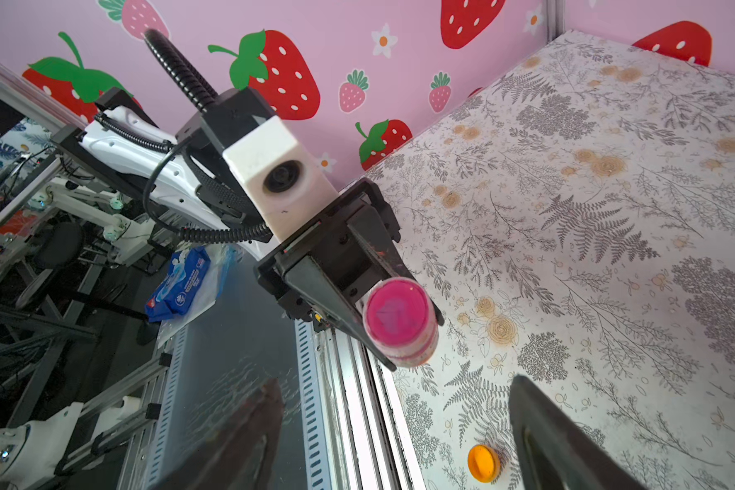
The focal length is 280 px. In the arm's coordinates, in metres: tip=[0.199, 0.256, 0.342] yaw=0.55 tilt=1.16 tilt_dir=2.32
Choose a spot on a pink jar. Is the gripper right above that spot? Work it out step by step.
Pink jar: pixel (399, 316)
Where the gripper would land: (508, 446)
Offset right in the image ~ -0.003 m
Offset up in the image ~ 0.033 m
Image right, in the arm's axes = (cos(yaw), sin(yaw)) = (cos(0.55), sin(0.55)) = (0.853, 0.523)
Image up, in the arm's axes = (-sin(yaw), cos(yaw)) = (-0.523, 0.853)
Move = offset right * image right + offset up * image up = -0.003 * (0.853, 0.523) + 0.033 * (-0.523, 0.853) = (-0.020, 0.027) m
Goal = tip + move = (0.199, 0.256) + (-0.020, 0.027) = (0.179, 0.283) m
Length of the move = sqrt((-0.020)**2 + 0.027**2) = 0.034 m
Lined up (within 0.02 m)? 0.034 >= 0.02, so no
